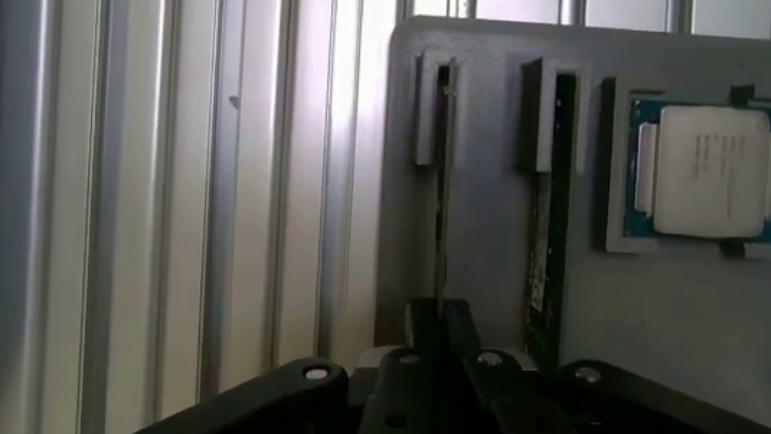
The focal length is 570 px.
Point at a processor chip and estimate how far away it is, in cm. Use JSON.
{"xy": [708, 170], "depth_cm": 18.2}
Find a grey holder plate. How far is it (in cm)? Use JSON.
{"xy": [496, 251], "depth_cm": 19.3}
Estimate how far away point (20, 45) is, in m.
0.193
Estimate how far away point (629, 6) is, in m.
0.202
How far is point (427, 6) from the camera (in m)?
0.199
